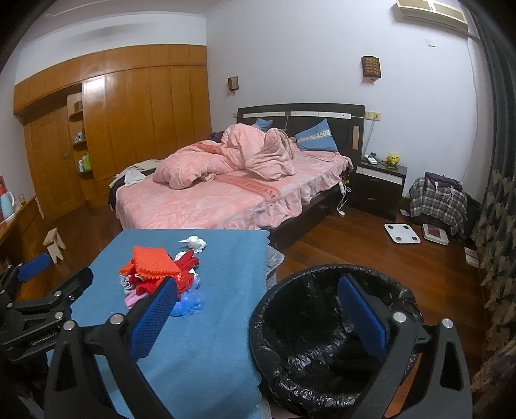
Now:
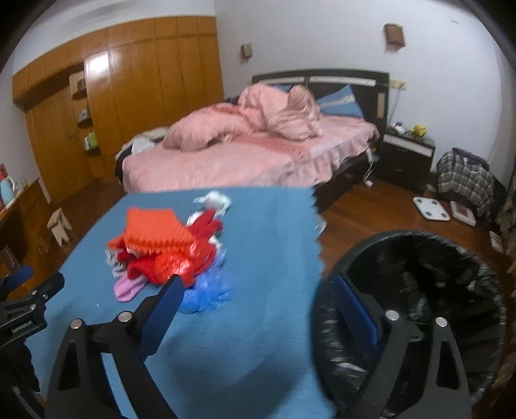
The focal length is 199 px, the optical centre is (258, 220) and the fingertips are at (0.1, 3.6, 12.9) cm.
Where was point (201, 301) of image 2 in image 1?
[183, 308]
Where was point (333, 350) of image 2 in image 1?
[257, 338]
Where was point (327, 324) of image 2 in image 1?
[257, 323]
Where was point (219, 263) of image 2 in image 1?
[196, 286]
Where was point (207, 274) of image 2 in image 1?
[187, 292]
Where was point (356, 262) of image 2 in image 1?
[284, 289]
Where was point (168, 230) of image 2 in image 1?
[163, 264]
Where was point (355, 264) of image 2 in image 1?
[284, 290]
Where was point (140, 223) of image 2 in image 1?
[143, 258]
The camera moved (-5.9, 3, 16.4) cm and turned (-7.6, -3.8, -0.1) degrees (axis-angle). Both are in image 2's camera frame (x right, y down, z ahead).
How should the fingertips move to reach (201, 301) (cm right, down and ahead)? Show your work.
In image 1: (183, 308)
Lens distortion: too large to triangulate
Estimated depth: about 22.9 cm
Right of the camera: about -7.2 cm
Down from the camera: about 10.2 cm
From the fingertips = (right, down, depth) - fingertips = (-7.2, 10.2, 22.9) - (0.1, 3.6, 12.9) = (-7.3, 6.6, 10.0) cm
Between the fingers? no
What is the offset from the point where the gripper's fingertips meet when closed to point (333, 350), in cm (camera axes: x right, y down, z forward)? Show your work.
In image 1: (257, 338)
Lens distortion: too large to triangulate
Estimated depth: about 16.7 cm
Right of the camera: about 8.0 cm
Down from the camera: about 13.9 cm
From the fingertips = (right, down, depth) - fingertips = (8.0, 13.9, 16.7) - (0.1, 3.6, 12.9) = (7.9, 10.3, 3.8) cm
Between the fingers? no
